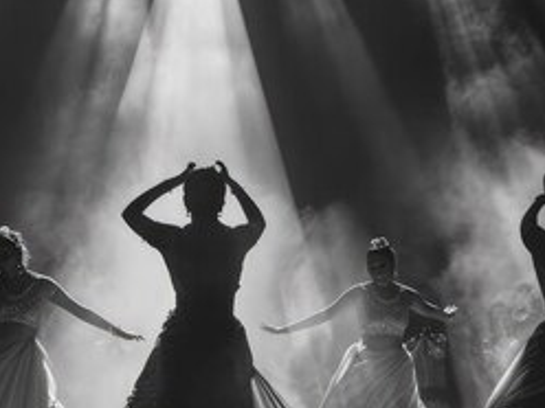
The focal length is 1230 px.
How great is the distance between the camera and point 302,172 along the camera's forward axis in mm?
12674

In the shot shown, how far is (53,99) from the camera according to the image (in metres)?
12.7

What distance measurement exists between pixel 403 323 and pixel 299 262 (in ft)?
16.7

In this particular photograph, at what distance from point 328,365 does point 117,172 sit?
9.89 feet

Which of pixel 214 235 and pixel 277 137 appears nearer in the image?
pixel 214 235

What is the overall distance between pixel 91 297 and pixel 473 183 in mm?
4088

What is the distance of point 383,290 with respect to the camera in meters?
7.60

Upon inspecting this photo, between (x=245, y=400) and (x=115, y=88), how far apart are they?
8228 millimetres

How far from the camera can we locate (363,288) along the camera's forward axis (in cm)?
764

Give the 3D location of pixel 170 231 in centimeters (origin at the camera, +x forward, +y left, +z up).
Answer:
(528, 44, -12)

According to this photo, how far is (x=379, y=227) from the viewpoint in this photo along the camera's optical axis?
41.0 feet

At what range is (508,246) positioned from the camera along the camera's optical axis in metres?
12.5

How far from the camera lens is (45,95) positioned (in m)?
12.7

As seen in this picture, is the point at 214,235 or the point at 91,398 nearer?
the point at 214,235

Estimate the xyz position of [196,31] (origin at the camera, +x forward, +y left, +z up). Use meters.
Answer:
(13.28, 0.81, 1.84)

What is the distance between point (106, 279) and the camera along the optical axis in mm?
12649

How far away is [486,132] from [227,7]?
120 inches

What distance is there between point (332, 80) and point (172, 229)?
25.6ft

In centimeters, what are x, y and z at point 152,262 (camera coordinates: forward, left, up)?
(1285, 126, -61)

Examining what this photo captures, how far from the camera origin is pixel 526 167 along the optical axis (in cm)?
1270
